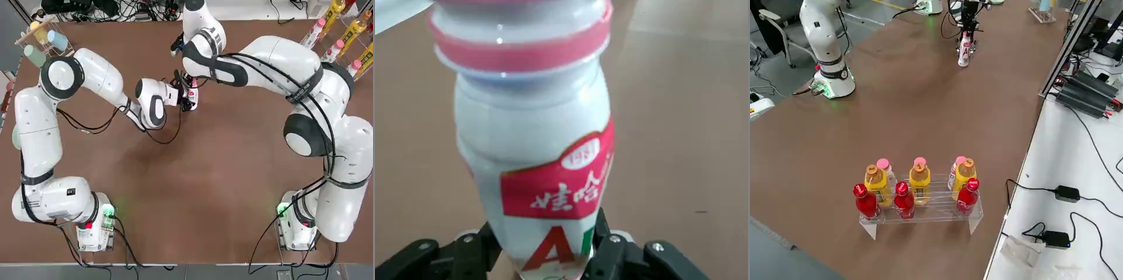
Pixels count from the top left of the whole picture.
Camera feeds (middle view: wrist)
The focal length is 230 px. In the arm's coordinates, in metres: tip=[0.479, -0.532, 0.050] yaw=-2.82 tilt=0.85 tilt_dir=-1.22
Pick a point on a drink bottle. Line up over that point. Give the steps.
Drink bottle: at (535, 146)
Where the gripper would land: (555, 241)
Error right in the picture ≈ 0.006 m (as if seen from straight overhead; perspective puts the point's pixel left of the landing spot)
Error up in the picture ≈ -0.028 m (as if seen from straight overhead; perspective puts the point's pixel above the landing spot)
Picture right, in the arm's axes = (cos(yaw), sin(yaw)) = (cos(-2.82), sin(-2.82)) = (-0.949, -0.316)
Picture up, in the arm's axes = (-sin(yaw), cos(yaw)) = (0.316, -0.949)
Move = error right × picture right + error up × picture up = 0.006 × (-0.949, -0.316) + (-0.028) × (0.316, -0.949) = (-0.015, 0.025) m
Goal = tip + move = (0.479, -0.532) + (-0.015, 0.025) = (0.464, -0.507) m
Length of the move = √((-0.015)² + 0.025²) = 0.029 m
Lined up before the move (within 0.02 m)? 0.029 ≥ 0.02, so no
